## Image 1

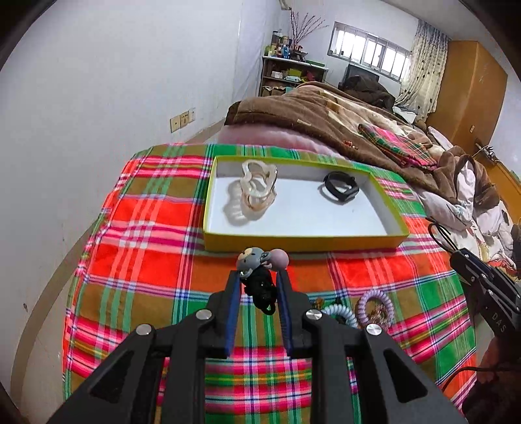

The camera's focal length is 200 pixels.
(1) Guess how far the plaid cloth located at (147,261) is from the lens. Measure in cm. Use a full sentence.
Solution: The range from the camera to the plaid cloth located at (147,261) is 19.0cm.
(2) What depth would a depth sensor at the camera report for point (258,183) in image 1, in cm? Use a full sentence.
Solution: The distance between the lens and point (258,183) in image 1 is 25.6cm.
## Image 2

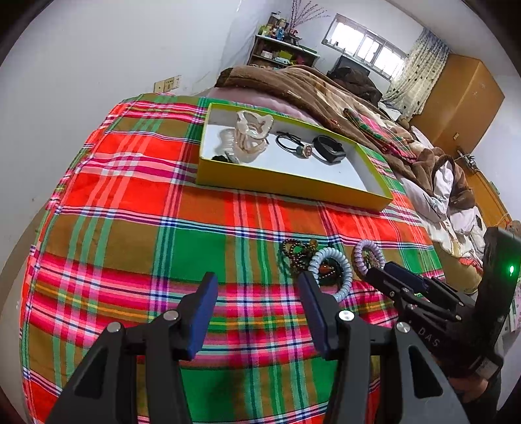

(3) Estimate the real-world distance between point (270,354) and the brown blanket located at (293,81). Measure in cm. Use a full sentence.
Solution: Between point (270,354) and the brown blanket located at (293,81), the distance is 74.7cm.
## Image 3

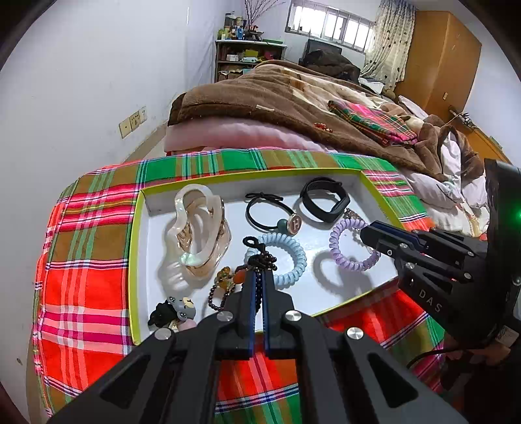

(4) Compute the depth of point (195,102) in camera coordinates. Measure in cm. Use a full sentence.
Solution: Along the camera's viewing axis, point (195,102) is 37.3cm out.
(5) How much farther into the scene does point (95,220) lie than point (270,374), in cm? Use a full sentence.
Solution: Point (95,220) is more remote from the camera than point (270,374) by 5.9cm.
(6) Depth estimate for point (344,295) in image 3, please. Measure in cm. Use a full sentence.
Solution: The camera is separated from point (344,295) in image 3 by 16.8cm.
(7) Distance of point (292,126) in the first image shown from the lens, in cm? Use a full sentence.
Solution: Point (292,126) in the first image shown sits 47.7cm from the camera.
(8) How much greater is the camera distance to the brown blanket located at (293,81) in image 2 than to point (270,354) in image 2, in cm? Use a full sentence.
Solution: Depth-wise, the brown blanket located at (293,81) in image 2 exceeds point (270,354) in image 2 by 47.7cm.
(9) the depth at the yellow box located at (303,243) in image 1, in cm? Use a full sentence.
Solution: The image puts the yellow box located at (303,243) in image 1 at a depth of 21.1cm.
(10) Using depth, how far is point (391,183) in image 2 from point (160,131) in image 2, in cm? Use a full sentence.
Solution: Taking depth into account, point (391,183) in image 2 and point (160,131) in image 2 are 44.8cm apart.
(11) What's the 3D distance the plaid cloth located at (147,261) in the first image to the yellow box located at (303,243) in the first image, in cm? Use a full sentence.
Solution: From the plaid cloth located at (147,261) in the first image to the yellow box located at (303,243) in the first image it is 17.1cm.
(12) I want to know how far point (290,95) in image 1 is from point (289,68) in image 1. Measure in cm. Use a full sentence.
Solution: The Euclidean distance from point (290,95) in image 1 to point (289,68) in image 1 measures 173.4cm.
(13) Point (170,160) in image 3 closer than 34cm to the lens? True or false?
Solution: True
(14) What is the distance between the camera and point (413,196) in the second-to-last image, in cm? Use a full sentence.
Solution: The camera sees point (413,196) in the second-to-last image at a depth of 56.2cm.
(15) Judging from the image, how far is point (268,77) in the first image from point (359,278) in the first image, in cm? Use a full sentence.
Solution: The Euclidean distance from point (268,77) in the first image to point (359,278) in the first image measures 239.1cm.
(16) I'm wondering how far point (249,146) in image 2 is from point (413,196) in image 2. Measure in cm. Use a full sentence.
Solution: Point (413,196) in image 2 and point (249,146) in image 2 sit about 64.0cm from each other.
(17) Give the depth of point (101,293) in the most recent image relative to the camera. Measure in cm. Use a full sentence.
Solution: Measured from the camera, point (101,293) in the most recent image is 13.6cm away.
